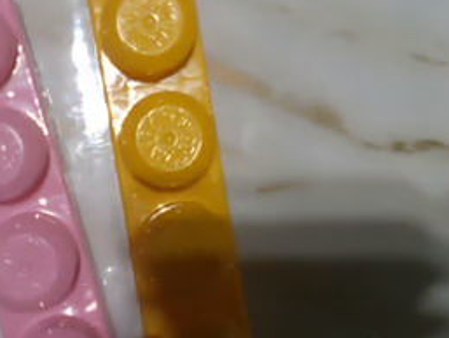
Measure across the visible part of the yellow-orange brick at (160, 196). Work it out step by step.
Physical span ≈ 2.8 cm
Endpoints: (125, 202), (221, 186)
Span in the image = √((221 − 125)² + (202 − 186)²) = 97 px
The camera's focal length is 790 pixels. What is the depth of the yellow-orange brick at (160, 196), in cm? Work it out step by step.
Distance = focal length × physical span / span in the image = 790 × 2.8 / 97 = 22.8 cm
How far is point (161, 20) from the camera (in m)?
0.215
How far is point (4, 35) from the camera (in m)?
0.220
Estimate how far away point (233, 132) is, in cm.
25.1
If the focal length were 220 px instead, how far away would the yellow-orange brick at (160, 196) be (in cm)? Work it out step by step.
Distance = focal length × physical span / span in the image = 220 × 2.8 / 97 = 6.4 cm
